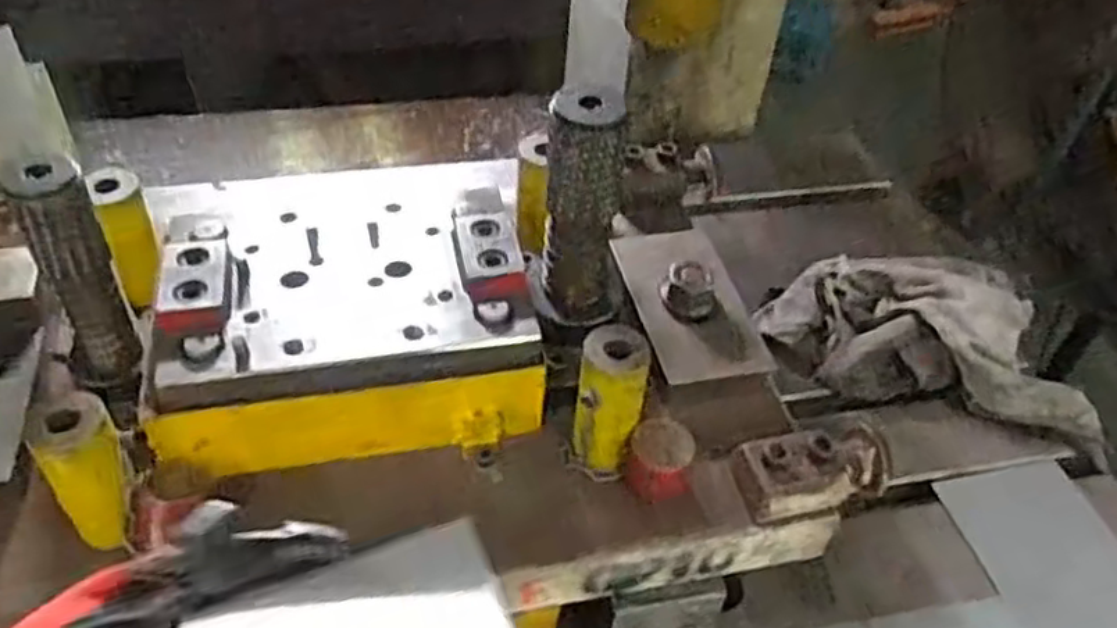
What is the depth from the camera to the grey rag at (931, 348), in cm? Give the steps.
Opposite edges: (751, 317), (1101, 418)
Real span parallel to the image plane ≈ 32.9 cm
Span in pixels = √((1101 - 751)² + (418 - 317)²) = 364 px
Focal length ≈ 910 px
Distance = focal length × real span / span in pixels = 910 × 32.9 / 364 = 82.2 cm
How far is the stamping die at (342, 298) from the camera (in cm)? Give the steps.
Opposite edges: (146, 356), (543, 356)
Real span parallel to the image plane ≈ 26.5 cm
Span in pixels = 543 - 146 = 397 px
Distance = focal length × real span / span in pixels = 910 × 26.5 / 397 = 60.7 cm
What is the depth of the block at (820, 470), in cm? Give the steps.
Opposite edges: (738, 489), (888, 445)
Real span parallel to the image plane ≈ 9.7 cm
Span in pixels = √((888 - 738)² + (489 - 445)²) = 156 px
Distance = focal length × real span / span in pixels = 910 × 9.7 / 156 = 56.6 cm
